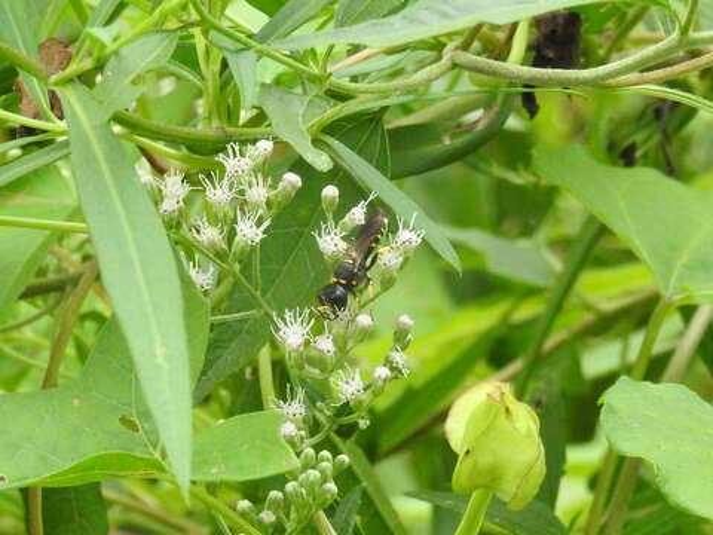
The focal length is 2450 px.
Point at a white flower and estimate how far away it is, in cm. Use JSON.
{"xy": [293, 329], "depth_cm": 37.6}
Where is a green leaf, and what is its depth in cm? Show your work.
Pixel: (135, 272)
Endpoints: (76, 85), (186, 483)
Apparent size = sqrt((186 - 76)**2 + (483 - 85)**2) = 413 px
Actual size ~ 5.4 cm
Distance = focal length * actual size / apparent size = 2450 * 5.4 / 413 = 32.0 cm
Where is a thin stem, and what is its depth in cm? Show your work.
Pixel: (563, 73)
Endpoints: (456, 64), (682, 46)
Apparent size = sqrt((682 - 456)**2 + (64 - 46)**2) = 227 px
Actual size ~ 3.5 cm
Distance = focal length * actual size / apparent size = 2450 * 3.5 / 227 = 37.8 cm
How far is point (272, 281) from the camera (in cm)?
40.8
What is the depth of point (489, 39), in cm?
45.8
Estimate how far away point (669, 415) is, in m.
0.385
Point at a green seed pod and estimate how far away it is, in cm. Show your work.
Pixel: (496, 445)
Endpoints: (474, 388), (520, 507)
Apparent size = sqrt((520 - 474)**2 + (507 - 388)**2) = 128 px
Actual size ~ 1.8 cm
Distance = focal length * actual size / apparent size = 2450 * 1.8 / 128 = 34.5 cm
